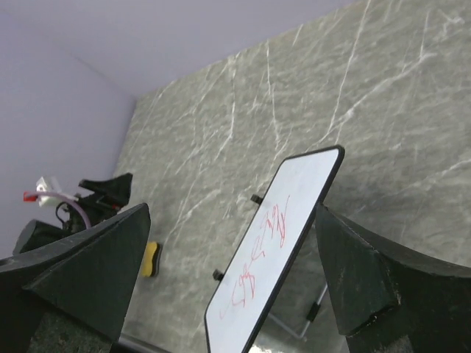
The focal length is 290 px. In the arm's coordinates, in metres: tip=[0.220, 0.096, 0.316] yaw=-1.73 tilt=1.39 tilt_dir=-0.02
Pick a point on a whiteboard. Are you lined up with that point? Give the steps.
Whiteboard: at (241, 301)
Where the gripper would land if lowered straight down: (383, 277)
Offset right in the image ≈ -0.146 m
Offset up in the image ≈ -0.031 m
Image right, in the arm's axes = (cos(yaw), sin(yaw)) = (cos(-1.73), sin(-1.73)) = (-0.159, -0.987)
Image up, in the arm's axes = (-sin(yaw), cos(yaw)) = (0.987, -0.159)
Move = offset right × image right + offset up × image up = -0.146 × (-0.159, -0.987) + (-0.031) × (0.987, -0.159) = (-0.007, 0.149) m
Target = tip + move = (0.220, 0.096) + (-0.007, 0.149) = (0.213, 0.245) m
Distance to move = √((-0.007)² + 0.149²) = 0.149 m
Lined up (within 0.02 m)? 0.149 ≥ 0.02, so no
